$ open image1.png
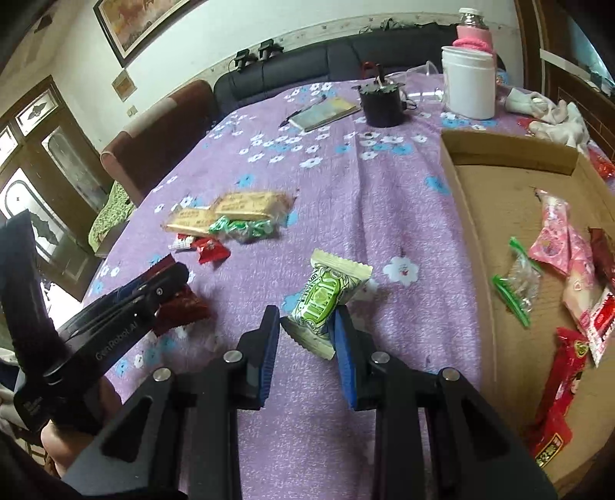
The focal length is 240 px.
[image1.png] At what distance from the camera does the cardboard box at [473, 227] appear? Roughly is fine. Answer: It's 11 centimetres away.
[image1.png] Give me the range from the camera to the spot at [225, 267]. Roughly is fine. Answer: 21 centimetres, roughly.
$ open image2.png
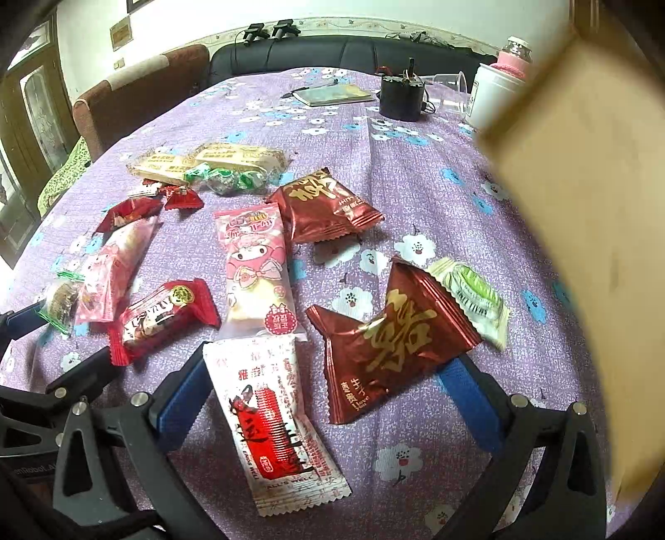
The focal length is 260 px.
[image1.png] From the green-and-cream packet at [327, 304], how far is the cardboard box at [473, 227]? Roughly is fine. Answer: About 10 centimetres, straight-line.
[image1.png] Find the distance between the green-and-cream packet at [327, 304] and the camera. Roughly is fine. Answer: 11 centimetres from the camera.
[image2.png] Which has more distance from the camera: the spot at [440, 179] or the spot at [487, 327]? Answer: The spot at [440, 179] lies farther out.
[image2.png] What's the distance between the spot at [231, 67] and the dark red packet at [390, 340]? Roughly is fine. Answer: My estimate is 162 centimetres.
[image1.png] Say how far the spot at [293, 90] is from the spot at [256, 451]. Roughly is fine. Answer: It comes to 66 centimetres.
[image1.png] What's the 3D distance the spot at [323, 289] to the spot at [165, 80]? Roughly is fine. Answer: It's about 227 centimetres.
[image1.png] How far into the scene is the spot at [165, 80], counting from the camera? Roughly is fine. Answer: Looks like 134 centimetres.
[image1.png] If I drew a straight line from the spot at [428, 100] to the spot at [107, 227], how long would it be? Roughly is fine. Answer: approx 222 centimetres
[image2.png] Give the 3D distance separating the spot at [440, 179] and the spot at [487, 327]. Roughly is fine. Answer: My estimate is 13 centimetres.
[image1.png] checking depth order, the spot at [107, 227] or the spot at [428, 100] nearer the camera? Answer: The spot at [428, 100], I think.
